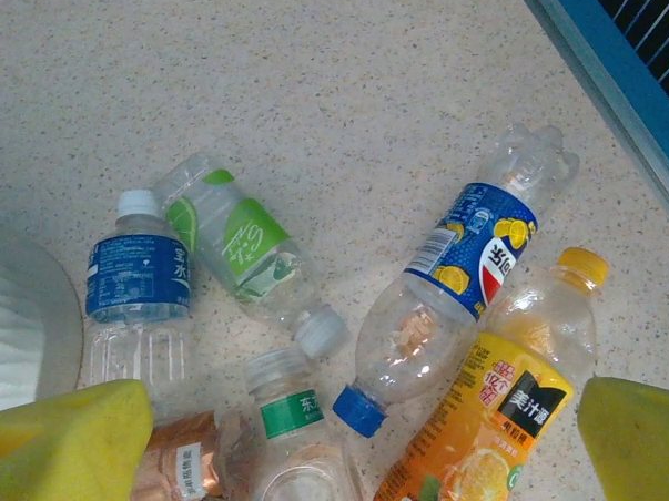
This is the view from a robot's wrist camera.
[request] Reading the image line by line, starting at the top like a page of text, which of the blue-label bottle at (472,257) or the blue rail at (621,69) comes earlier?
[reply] the blue rail
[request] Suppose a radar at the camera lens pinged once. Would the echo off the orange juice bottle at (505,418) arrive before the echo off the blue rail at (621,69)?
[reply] yes
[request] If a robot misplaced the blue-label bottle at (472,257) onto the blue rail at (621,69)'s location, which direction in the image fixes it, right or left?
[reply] left
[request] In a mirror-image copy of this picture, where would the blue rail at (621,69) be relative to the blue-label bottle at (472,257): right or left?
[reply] left
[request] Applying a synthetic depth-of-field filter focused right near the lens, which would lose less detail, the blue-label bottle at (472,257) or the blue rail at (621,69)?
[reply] the blue-label bottle
